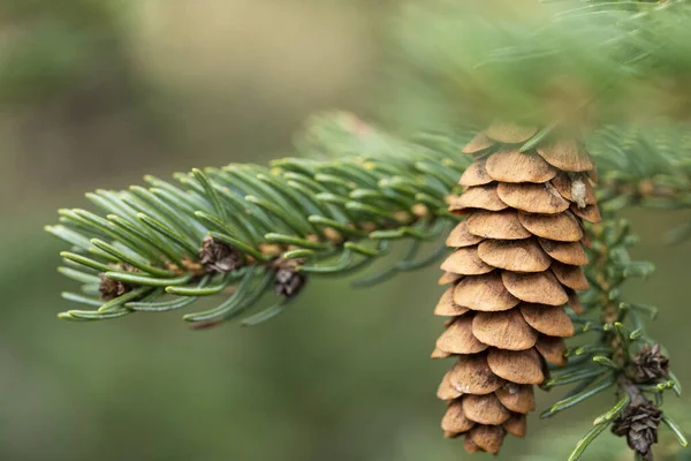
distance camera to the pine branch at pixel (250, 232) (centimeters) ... 16.8
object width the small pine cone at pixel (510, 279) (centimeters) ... 2.1
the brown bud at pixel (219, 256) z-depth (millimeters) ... 163
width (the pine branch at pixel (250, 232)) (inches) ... 1.0
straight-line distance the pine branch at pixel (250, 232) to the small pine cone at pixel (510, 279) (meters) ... 0.044
